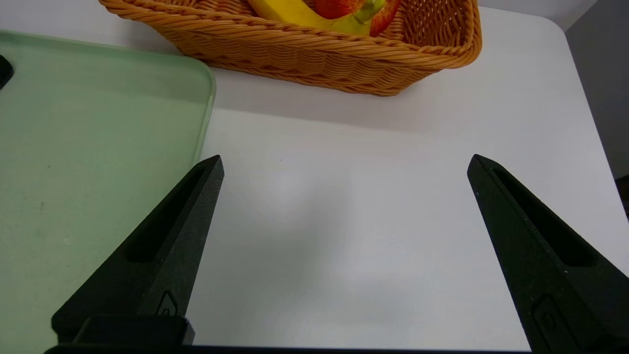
**Question:** Checking: how far is the spot at x=313, y=185 from my camera right now in metres? Return JSON.
**Answer:** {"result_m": 0.278}

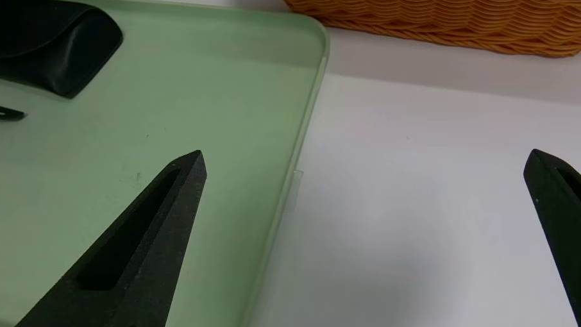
**Question:** Checking: how far is the spot at x=570, y=153 from my camera right now in metres? Return JSON.
**Answer:** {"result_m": 0.252}

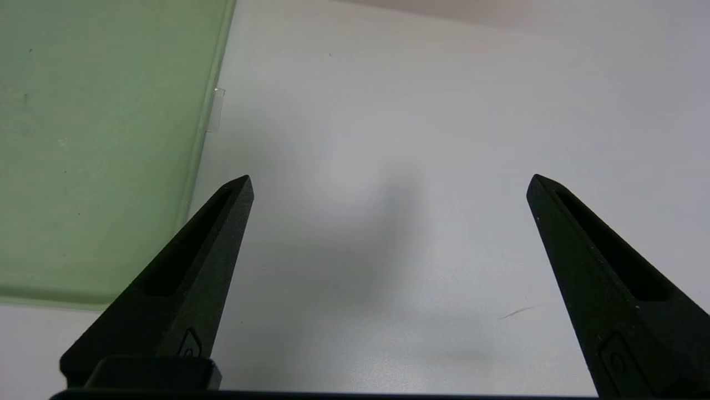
**Question:** Checking: how far is the spot at x=539, y=244 from my camera right now in metres? Return JSON.
**Answer:** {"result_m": 0.226}

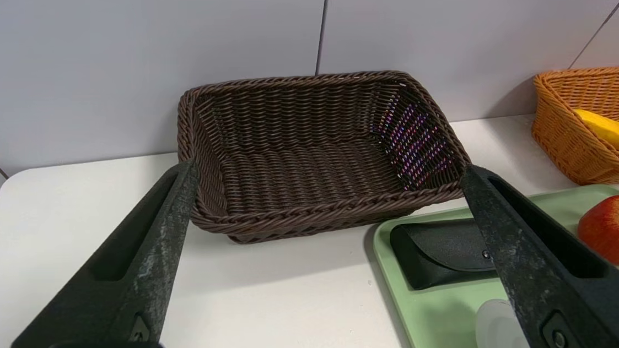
**Question:** Checking: how far is the spot at x=329, y=10 from my camera right now in metres? Return JSON.
**Answer:** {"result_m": 0.388}

